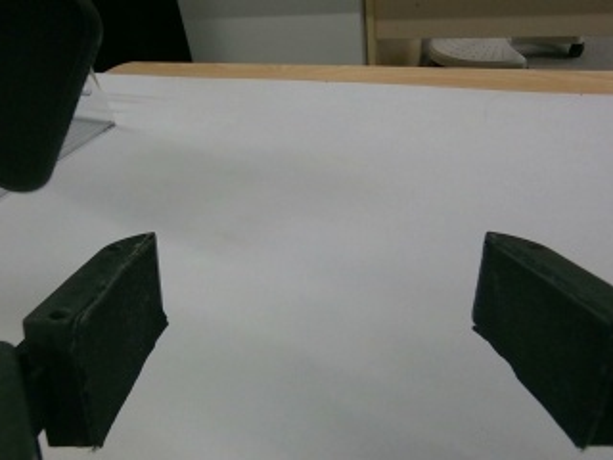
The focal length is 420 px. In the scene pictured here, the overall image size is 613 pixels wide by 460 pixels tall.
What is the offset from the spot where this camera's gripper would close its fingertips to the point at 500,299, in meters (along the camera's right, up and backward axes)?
(0.039, -0.008, 0.021)

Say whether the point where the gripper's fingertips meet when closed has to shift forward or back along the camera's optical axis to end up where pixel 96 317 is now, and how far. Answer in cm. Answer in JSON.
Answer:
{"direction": "back", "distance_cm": 4.5}

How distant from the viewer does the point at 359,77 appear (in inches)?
17.37

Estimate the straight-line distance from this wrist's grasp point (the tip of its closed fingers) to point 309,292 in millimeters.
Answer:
90

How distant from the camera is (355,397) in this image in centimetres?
15.7

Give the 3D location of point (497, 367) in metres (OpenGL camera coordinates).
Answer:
(0.071, -0.051, -0.159)

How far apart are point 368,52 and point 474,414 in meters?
1.436

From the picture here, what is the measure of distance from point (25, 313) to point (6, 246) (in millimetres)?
78

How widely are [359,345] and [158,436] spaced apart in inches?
3.38

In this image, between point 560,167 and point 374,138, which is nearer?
point 560,167

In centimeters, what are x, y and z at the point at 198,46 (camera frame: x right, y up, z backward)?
(-45.4, 76.6, -171.4)

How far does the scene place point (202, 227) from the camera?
250 mm

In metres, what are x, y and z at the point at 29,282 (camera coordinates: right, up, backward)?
(-0.162, -0.031, -0.233)

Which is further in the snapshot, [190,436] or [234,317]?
[234,317]

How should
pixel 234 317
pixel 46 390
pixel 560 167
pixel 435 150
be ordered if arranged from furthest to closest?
pixel 435 150, pixel 560 167, pixel 234 317, pixel 46 390

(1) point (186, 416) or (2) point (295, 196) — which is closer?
(1) point (186, 416)

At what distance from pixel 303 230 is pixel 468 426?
125 millimetres

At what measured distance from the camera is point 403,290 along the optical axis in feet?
0.632

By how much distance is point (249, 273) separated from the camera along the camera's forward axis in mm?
215

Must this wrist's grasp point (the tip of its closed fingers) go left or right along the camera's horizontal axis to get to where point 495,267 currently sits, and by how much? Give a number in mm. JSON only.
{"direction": "right", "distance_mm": 39}

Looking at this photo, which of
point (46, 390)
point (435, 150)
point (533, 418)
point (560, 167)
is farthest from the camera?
point (435, 150)

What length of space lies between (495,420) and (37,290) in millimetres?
234

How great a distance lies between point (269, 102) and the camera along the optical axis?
37.7 cm

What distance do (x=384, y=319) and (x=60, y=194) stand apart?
0.263 m

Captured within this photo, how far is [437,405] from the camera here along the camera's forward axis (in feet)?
0.494

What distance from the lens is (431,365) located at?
163 mm

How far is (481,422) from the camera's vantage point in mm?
144
